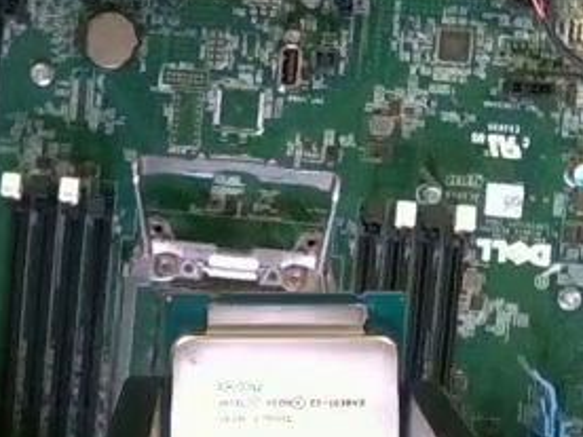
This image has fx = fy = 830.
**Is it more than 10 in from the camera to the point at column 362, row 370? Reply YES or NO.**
NO

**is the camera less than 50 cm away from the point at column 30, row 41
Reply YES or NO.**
YES

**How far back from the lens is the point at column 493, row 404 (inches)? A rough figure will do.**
It's roughly 12 in from the lens.

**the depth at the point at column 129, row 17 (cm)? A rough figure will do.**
29 cm or so.

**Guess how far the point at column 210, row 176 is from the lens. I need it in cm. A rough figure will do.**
I'd estimate 29 cm.

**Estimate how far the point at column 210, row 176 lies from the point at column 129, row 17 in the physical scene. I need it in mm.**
Best guess: 64 mm.

